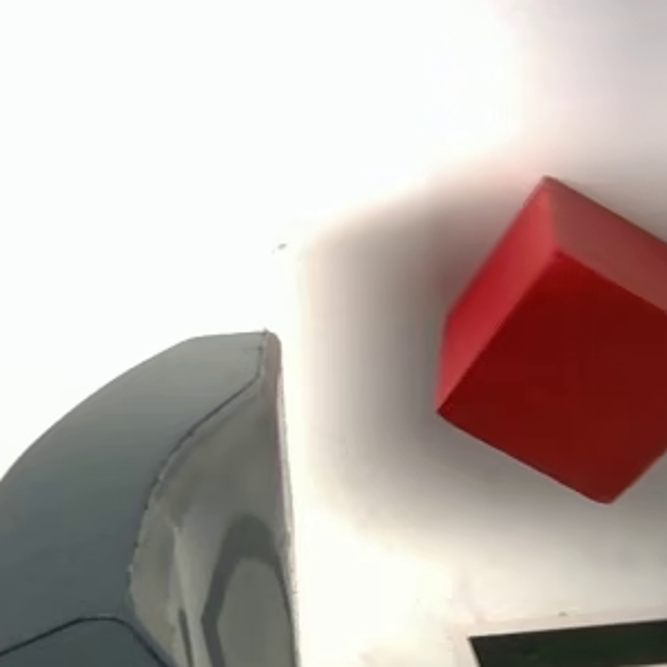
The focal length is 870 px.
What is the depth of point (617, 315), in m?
0.147
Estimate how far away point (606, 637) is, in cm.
24.3
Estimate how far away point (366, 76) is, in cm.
17.2
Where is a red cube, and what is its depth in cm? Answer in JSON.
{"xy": [592, 342], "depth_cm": 15.1}
